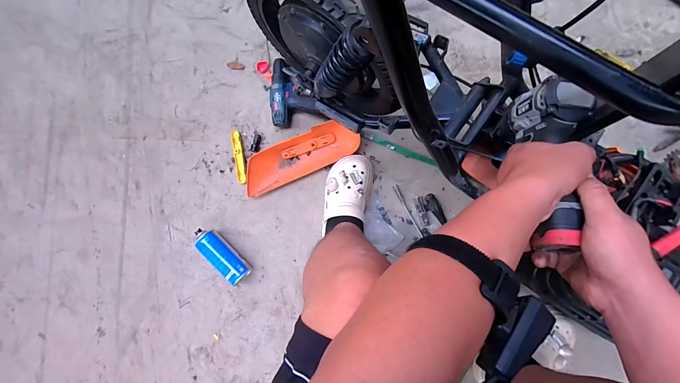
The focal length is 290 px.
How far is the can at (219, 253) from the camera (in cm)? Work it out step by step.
Opposite edges: (197, 229), (244, 278)
Real size ~ 18.2 cm
Size in pixels = sqrt((244 - 197)**2 + (278 - 229)**2) = 68 px
Depth = focal length * real size / size in pixels = 290 * 18.2 / 68 = 77.6 cm
